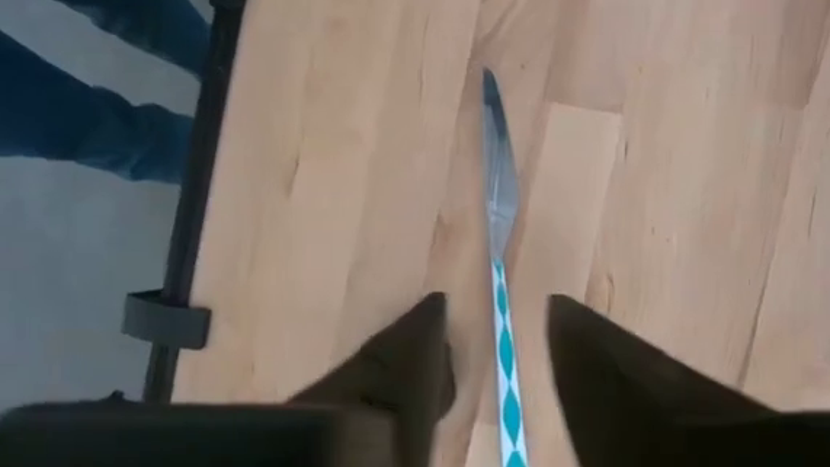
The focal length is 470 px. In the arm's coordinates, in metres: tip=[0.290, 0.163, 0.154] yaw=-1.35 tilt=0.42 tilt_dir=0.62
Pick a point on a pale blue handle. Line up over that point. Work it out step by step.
Pale blue handle: pixel (515, 461)
Where the gripper would land: (528, 270)
Offset right in the picture: about -0.007 m
Offset up in the picture: about -0.106 m
Picture right, in the arm's axes = (cos(yaw), sin(yaw)) = (cos(-1.35), sin(-1.35)) = (0.219, -0.976)
Picture up, in the arm's axes = (-sin(yaw), cos(yaw)) = (0.976, 0.219)
Move = offset right * picture right + offset up * picture up = -0.007 * (0.219, -0.976) + (-0.106) * (0.976, 0.219) = (-0.105, -0.016) m
Target = tip + move = (0.290, 0.163) + (-0.105, -0.016) = (0.185, 0.147) m
Distance to move = sqrt((-0.105)^2 + (-0.016)^2) = 0.106 m
Lined up before moving (within 0.02 m)? 0.106 >= 0.02, so no
